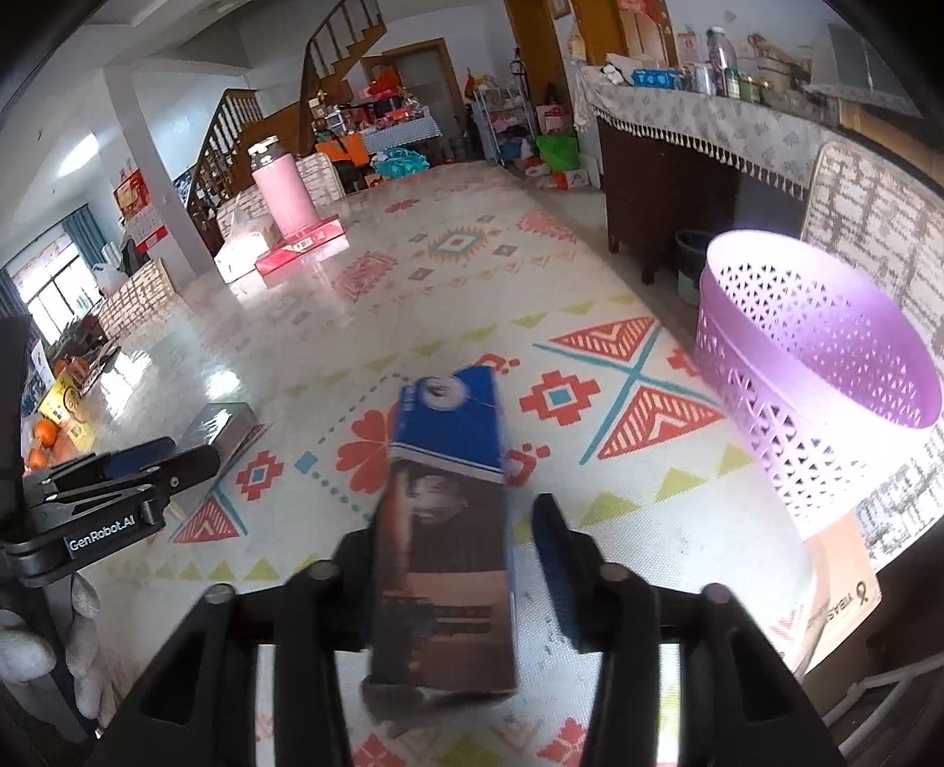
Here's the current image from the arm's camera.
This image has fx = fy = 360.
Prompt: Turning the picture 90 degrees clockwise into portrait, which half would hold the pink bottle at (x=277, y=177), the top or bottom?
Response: Top.

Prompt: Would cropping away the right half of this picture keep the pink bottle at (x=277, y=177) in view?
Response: Yes.

